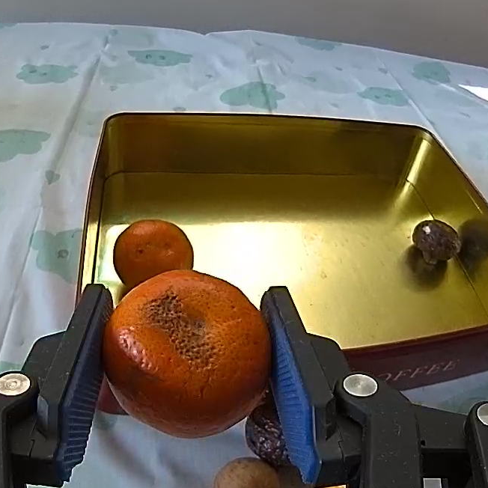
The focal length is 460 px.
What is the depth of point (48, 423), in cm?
7.1
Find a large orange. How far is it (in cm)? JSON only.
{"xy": [186, 353], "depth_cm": 9.3}
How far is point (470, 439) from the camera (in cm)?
6.1
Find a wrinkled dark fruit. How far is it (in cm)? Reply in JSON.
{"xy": [437, 243], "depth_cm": 25.2}
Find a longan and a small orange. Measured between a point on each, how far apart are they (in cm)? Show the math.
Longan: pixel (246, 484), depth ≈ 14.5 cm
Small orange: pixel (154, 252), depth ≈ 22.1 cm
Difference in the image plane ≈ 8.8 cm
Depth difference = 22.1 - 14.5 = 7.6 cm
Straight-line distance = sqrt(difference in the image plane^2 + depth difference^2) = sqrt(8.8^2 + 7.6^2) = 11.6 cm
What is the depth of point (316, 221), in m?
0.29
